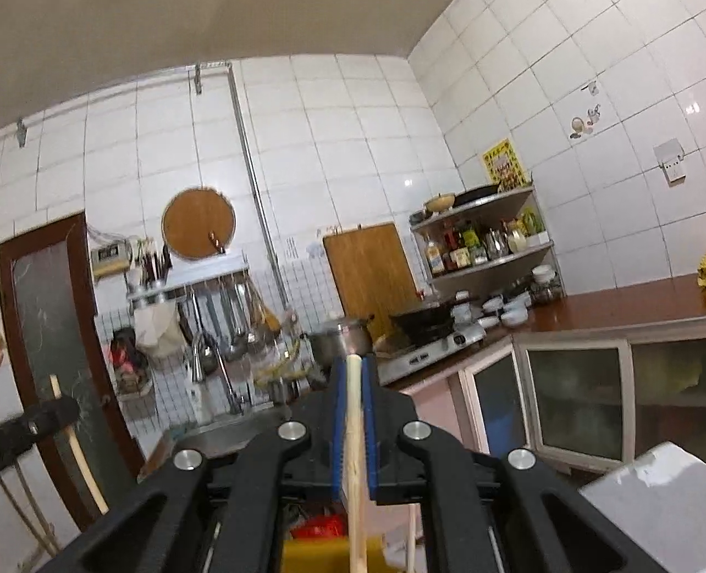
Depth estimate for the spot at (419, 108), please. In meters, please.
Approx. 2.13 m.

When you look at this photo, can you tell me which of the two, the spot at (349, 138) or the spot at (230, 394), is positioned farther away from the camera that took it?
The spot at (349, 138).

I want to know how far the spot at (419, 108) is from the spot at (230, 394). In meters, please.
Approx. 2.15 m.

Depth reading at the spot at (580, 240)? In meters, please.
Approx. 1.45 m.

